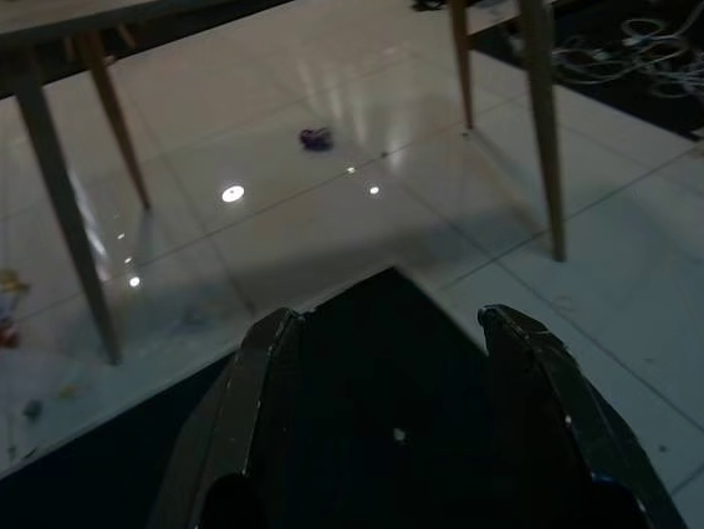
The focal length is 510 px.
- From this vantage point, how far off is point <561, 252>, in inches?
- 43.3 inches
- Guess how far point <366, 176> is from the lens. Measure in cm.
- 142.2 centimetres
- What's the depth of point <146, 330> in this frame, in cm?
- 112.2 centimetres
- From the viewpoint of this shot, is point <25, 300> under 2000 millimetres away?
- Yep
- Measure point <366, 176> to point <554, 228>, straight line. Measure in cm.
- 55.2 centimetres
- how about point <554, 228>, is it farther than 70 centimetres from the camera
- Yep
